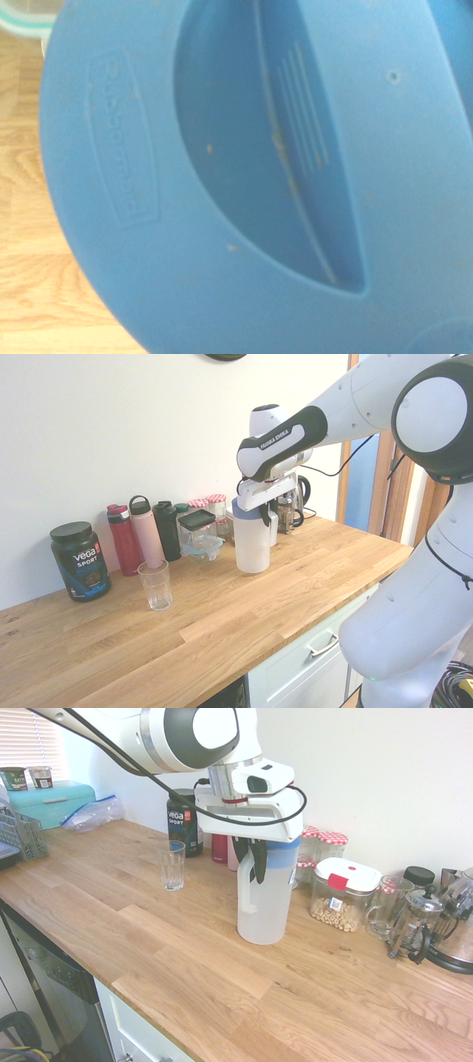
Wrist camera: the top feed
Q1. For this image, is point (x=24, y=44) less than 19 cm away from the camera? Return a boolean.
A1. false

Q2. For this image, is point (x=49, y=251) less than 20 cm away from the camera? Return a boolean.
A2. false

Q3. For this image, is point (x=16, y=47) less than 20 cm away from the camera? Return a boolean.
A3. false

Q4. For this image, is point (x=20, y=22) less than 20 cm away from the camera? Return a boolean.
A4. false

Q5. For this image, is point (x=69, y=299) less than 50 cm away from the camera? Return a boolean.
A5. true

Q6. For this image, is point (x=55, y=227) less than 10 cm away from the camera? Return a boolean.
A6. false

